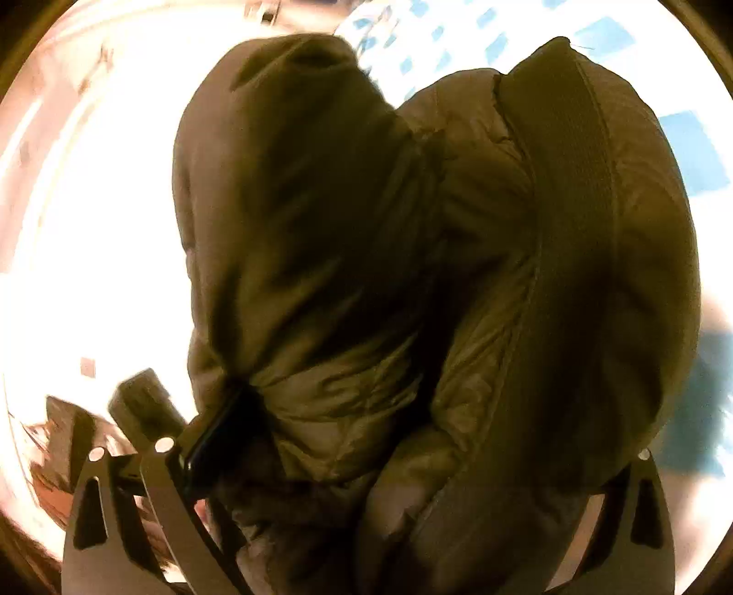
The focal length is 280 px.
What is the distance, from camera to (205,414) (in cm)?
7.9

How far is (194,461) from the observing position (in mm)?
60

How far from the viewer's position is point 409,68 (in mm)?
407

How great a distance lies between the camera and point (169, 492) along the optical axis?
0.043m

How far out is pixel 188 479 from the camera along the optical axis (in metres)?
0.055

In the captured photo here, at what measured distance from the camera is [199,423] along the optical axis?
75 millimetres

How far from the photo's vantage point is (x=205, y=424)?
7.5 centimetres
